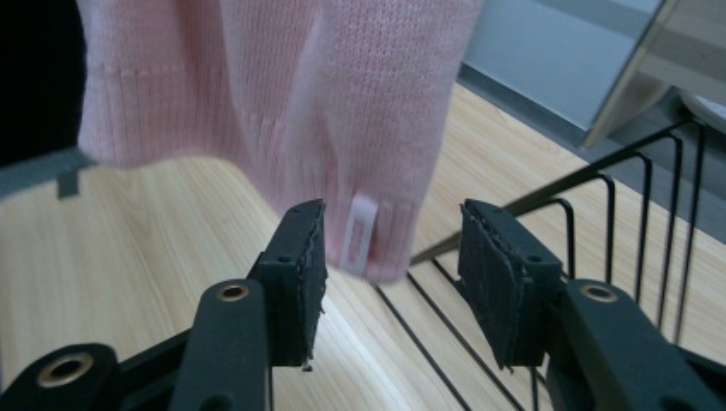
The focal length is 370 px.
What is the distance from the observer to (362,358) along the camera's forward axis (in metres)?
0.293

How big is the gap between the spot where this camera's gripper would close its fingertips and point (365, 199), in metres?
0.027

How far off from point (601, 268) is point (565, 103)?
1.265 meters

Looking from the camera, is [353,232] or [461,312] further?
[461,312]

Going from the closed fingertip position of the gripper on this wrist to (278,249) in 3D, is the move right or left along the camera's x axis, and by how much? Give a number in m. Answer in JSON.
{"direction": "left", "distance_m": 0.027}

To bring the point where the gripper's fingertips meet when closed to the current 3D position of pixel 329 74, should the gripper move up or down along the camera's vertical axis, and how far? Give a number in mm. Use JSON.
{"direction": "up", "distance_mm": 53}

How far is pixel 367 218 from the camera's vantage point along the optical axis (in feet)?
0.449

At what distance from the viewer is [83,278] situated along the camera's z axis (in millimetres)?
334

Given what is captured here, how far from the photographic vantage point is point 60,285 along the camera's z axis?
1.080 feet

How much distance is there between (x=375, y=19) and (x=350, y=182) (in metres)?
0.054

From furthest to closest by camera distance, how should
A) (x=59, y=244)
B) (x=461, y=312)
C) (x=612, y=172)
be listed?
1. (x=612, y=172)
2. (x=59, y=244)
3. (x=461, y=312)

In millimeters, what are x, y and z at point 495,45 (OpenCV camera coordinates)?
(555, -666, 1528)

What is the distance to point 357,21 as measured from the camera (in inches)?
4.58

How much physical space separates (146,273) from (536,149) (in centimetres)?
46.1

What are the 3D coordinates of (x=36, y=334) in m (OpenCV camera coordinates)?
(-0.263, 0.104, 0.299)

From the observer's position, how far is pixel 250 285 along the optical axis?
0.071 m

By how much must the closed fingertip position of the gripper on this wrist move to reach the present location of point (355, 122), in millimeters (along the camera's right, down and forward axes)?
(-11, -37, 15)

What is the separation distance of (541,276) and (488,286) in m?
0.017

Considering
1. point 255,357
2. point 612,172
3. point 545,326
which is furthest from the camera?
point 612,172

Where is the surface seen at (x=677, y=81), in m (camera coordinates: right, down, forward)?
(0.961, -0.381, 1.122)

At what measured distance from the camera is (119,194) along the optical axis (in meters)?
0.405

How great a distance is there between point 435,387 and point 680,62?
133.4 cm

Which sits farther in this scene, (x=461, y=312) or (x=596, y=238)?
(x=596, y=238)

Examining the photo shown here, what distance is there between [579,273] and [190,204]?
39.7 cm

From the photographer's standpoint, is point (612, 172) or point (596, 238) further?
point (612, 172)

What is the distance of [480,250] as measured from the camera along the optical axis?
0.093 m

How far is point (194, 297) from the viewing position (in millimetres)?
325
